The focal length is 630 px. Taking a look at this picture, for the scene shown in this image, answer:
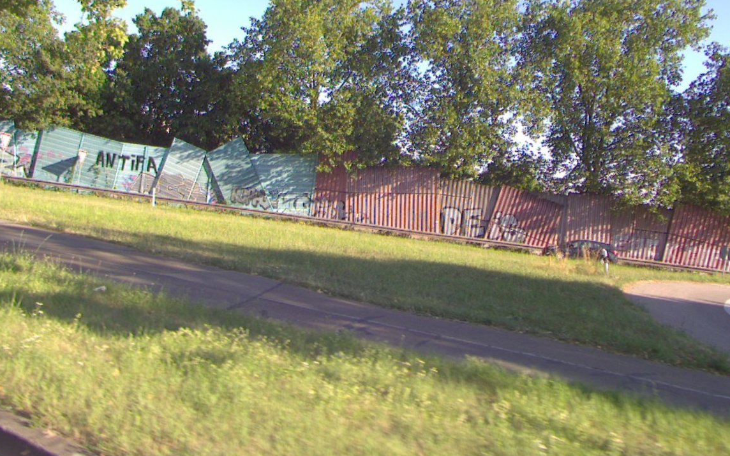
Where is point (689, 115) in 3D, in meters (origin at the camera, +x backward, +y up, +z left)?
(-40.61, 7.08, -21.15)

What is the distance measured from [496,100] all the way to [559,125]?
4.61m

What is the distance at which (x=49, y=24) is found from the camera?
4951 centimetres

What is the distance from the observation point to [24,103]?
154 feet

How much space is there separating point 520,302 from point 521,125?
118 feet

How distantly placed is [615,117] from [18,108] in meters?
43.7

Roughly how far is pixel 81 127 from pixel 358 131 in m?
21.5

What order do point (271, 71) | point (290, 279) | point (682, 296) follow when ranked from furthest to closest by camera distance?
point (271, 71)
point (682, 296)
point (290, 279)

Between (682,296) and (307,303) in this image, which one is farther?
(682,296)

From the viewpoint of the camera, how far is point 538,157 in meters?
47.6

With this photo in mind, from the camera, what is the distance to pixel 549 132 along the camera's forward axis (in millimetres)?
43668

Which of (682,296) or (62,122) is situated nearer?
(682,296)

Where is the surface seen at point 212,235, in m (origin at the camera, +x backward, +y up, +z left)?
(-20.98, -0.25, 5.07)

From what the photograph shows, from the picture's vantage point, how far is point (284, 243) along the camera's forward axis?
786 inches

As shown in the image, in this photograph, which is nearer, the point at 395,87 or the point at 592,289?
the point at 592,289

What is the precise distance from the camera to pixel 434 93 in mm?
41809

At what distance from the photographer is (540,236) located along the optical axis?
141 ft

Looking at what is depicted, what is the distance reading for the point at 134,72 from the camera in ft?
163

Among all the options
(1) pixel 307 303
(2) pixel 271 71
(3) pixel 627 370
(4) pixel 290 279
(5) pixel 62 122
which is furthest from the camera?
(5) pixel 62 122

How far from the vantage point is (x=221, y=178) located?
45.0 metres

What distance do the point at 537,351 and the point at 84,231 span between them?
12.4m

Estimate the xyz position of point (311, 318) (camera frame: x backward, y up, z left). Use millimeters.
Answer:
(-8743, -1206, 737)

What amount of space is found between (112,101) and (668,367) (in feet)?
156
